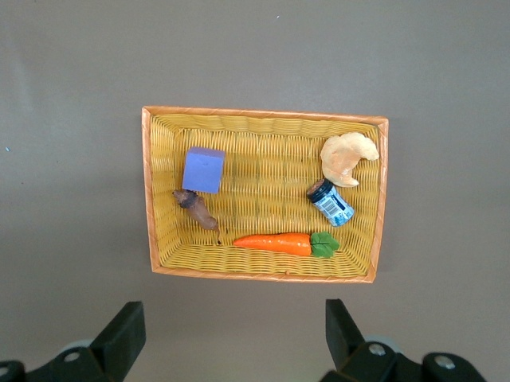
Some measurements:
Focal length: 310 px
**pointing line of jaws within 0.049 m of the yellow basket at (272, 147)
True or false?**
False

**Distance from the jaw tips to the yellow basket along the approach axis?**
Approx. 0.402 m

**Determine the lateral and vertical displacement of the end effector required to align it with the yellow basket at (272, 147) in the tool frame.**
Right: 0.042 m, then up: 0.094 m

